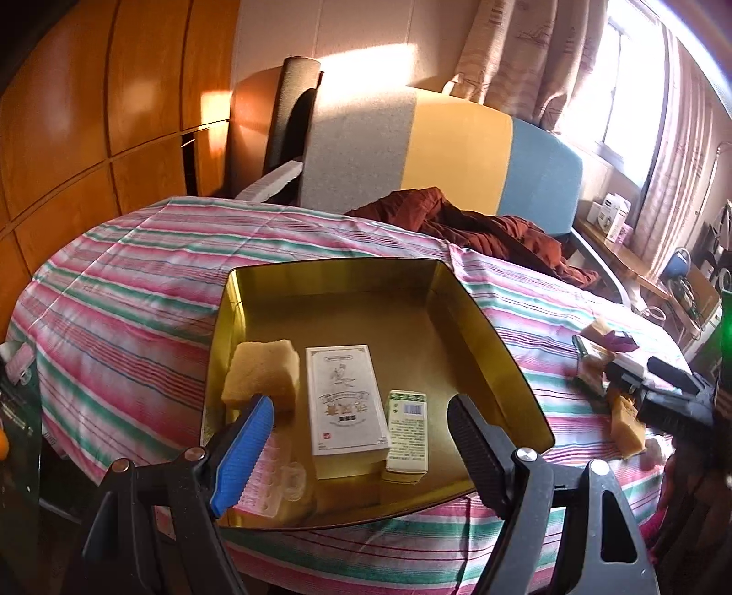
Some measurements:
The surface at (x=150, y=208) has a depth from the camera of 53.9 cm.
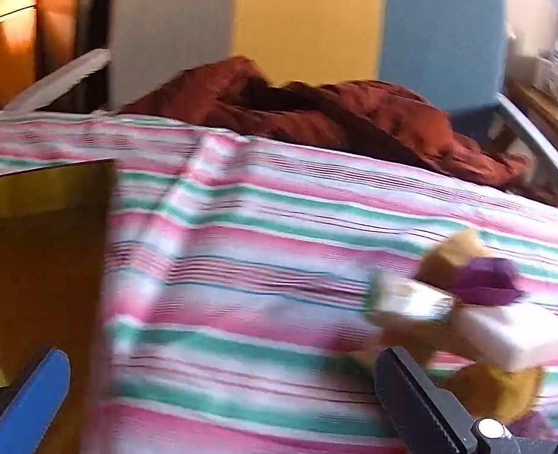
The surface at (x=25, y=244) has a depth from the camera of 28.9 cm.
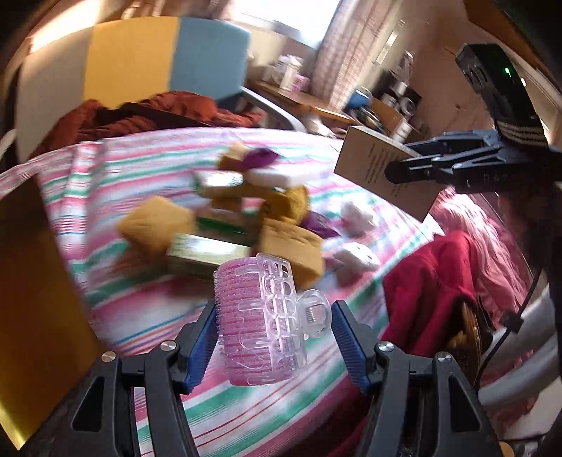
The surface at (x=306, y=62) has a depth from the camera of 116.6 cm.
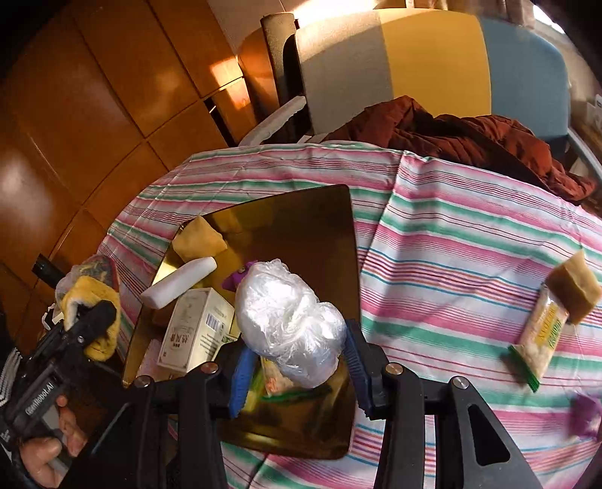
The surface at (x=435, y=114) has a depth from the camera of 59.7 cm.
